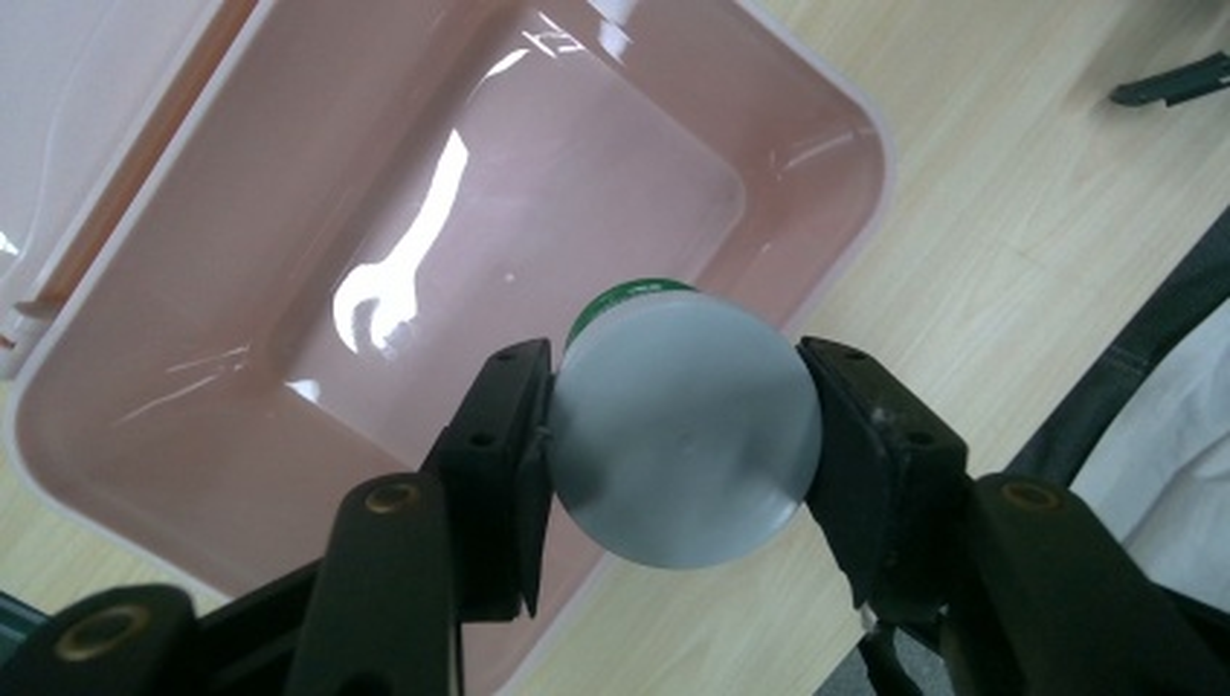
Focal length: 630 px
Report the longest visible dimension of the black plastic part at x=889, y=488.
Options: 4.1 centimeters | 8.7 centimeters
4.1 centimeters
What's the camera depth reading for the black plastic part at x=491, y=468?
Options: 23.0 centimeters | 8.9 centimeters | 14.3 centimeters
8.9 centimeters
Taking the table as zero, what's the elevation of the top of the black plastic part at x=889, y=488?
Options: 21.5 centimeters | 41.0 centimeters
21.5 centimeters
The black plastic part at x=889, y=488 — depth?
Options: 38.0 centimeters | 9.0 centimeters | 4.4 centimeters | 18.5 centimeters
9.0 centimeters
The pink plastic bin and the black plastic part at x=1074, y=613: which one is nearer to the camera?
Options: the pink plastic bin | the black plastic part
the black plastic part
